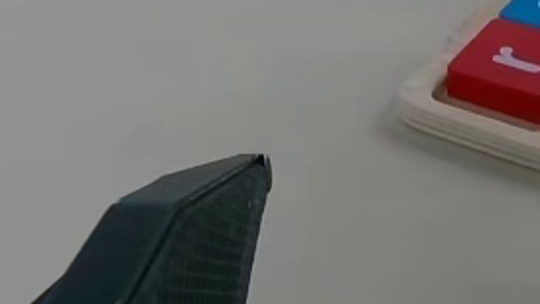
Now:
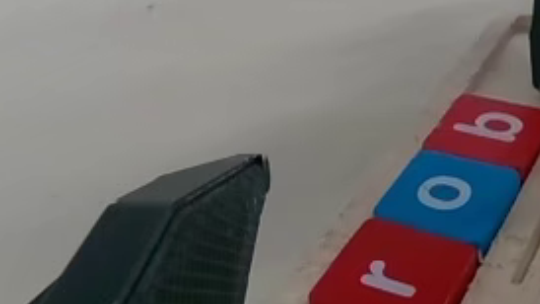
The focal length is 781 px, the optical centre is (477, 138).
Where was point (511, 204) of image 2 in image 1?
out of view
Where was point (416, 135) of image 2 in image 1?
out of view
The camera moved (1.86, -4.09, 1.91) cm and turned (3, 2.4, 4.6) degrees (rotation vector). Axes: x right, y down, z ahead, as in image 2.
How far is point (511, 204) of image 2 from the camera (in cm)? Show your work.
In image 1: out of view, so can't triangulate
Depth by eye ≈ 21.1 cm
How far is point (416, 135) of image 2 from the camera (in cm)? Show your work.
In image 1: out of view, so can't triangulate
Depth by eye ≈ 24.7 cm
